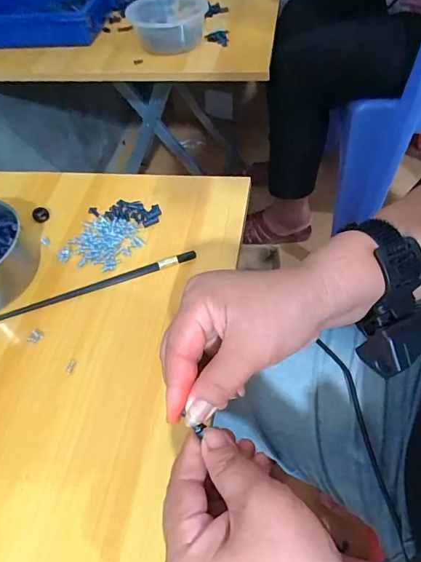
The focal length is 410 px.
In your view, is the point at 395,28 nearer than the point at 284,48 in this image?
Yes

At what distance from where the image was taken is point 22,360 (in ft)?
1.25

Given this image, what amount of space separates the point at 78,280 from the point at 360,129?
1.889ft

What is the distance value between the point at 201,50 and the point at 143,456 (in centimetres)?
66.8

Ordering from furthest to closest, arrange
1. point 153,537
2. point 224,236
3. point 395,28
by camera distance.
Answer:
point 395,28 → point 224,236 → point 153,537

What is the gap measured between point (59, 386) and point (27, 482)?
0.08m

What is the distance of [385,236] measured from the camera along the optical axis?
262 millimetres

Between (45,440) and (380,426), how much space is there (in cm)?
28.8

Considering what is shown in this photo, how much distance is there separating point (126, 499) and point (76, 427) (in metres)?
0.07

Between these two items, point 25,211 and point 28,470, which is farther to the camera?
point 25,211

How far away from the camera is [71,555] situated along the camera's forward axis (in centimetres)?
28.2

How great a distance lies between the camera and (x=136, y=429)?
33.6 cm

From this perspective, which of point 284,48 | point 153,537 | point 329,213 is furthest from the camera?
point 329,213

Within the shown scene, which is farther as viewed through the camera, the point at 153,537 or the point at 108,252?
the point at 108,252

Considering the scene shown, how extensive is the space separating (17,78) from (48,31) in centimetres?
11.9

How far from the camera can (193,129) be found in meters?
1.29

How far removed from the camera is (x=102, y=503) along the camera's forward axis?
0.30 metres

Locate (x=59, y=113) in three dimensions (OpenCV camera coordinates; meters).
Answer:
(-0.363, -0.412, 1.060)

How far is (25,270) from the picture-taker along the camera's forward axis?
439 millimetres

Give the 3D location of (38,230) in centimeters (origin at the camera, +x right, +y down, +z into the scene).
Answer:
(-19.3, -5.6, 48.7)

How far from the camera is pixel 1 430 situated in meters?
0.34

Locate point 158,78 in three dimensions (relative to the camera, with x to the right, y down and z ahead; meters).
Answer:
(-0.080, -0.335, 0.700)

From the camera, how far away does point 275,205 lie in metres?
1.09
